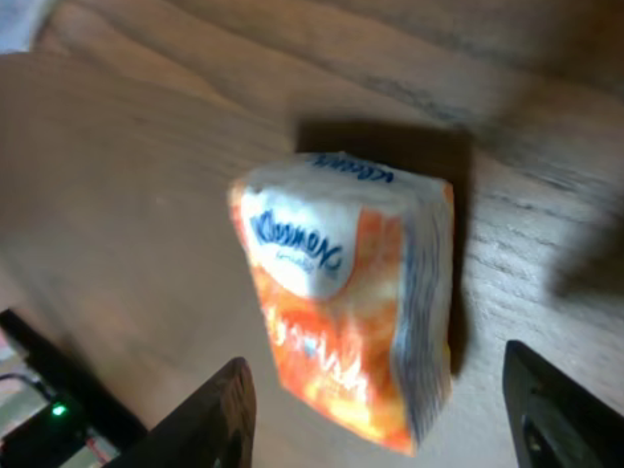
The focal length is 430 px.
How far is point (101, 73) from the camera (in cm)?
16.7
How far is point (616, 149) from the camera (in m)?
0.080
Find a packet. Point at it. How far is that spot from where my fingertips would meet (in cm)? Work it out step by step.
Where the fingertips would meet: at (363, 385), depth ~ 9.5 cm
Packet: at (343, 220), depth ~ 8.7 cm
Forward = object depth - fingertip depth = 8.7 - 9.5 = -0.8 cm
Right of the fingertips ~ -0.4 cm
Down from the fingertips ~ -3.6 cm
Total distance = sqrt(forward**2 + right**2 + down**2) = sqrt((-0.8)**2 + (-0.4)**2 + (-3.6)**2) = 3.7 cm
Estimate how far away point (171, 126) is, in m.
0.157
